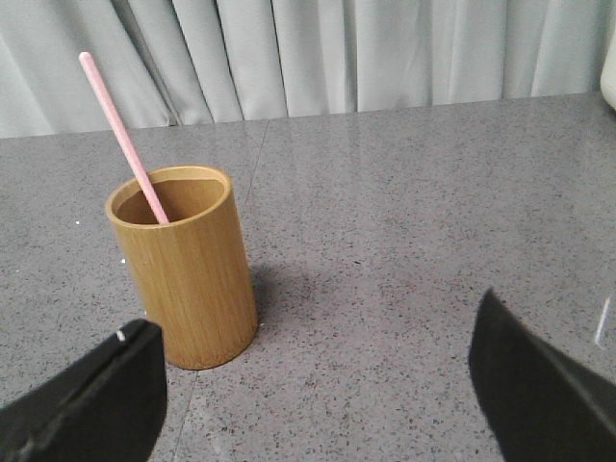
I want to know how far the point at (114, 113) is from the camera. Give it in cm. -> 32.4 cm
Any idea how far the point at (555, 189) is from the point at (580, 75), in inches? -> 11.4 in
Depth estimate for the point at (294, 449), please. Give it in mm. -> 298 mm
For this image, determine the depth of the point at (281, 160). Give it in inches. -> 24.7 in
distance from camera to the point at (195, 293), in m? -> 0.314 m
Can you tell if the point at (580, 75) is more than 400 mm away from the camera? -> Yes
